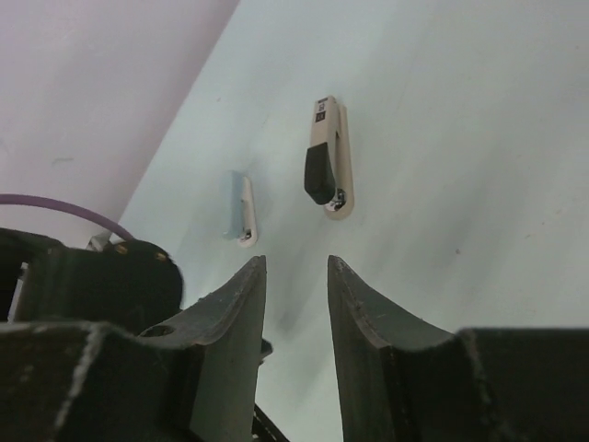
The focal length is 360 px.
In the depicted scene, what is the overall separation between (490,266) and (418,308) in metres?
0.07

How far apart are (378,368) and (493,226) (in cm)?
31.0

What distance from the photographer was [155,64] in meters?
0.66

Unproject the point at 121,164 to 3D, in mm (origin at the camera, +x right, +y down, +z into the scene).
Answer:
(-339, -113, 682)

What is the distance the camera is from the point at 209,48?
28.07 inches

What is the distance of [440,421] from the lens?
0.04 metres

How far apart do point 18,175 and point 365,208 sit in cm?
56.7

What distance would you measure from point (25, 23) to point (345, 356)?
67.9 centimetres

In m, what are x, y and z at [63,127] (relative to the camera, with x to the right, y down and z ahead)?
(-0.395, -0.161, 0.599)

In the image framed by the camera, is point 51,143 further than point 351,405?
Yes

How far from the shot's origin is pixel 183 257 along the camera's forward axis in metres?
0.55

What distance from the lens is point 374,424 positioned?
6.9cm

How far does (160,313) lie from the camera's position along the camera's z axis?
0.20 meters

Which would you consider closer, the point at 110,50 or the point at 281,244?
the point at 281,244

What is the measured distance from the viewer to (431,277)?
334 millimetres

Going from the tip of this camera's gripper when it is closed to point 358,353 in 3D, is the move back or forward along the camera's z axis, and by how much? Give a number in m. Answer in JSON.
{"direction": "back", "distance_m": 0.078}

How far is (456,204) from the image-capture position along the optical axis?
343 millimetres

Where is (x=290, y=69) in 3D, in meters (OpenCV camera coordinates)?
(-0.013, -0.236, 0.551)

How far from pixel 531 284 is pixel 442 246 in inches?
3.08

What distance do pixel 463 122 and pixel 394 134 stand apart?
0.07 metres

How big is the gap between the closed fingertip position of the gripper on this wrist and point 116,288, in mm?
112

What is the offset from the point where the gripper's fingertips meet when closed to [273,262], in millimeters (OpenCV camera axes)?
(-30, 32, 299)

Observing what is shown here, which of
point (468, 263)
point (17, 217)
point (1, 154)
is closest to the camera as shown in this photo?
point (468, 263)

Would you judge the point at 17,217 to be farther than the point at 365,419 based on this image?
Yes

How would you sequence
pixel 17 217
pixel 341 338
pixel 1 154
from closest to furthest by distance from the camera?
pixel 341 338
pixel 1 154
pixel 17 217

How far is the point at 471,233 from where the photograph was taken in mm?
326

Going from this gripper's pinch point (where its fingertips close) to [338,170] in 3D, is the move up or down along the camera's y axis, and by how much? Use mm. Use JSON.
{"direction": "up", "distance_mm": 78}
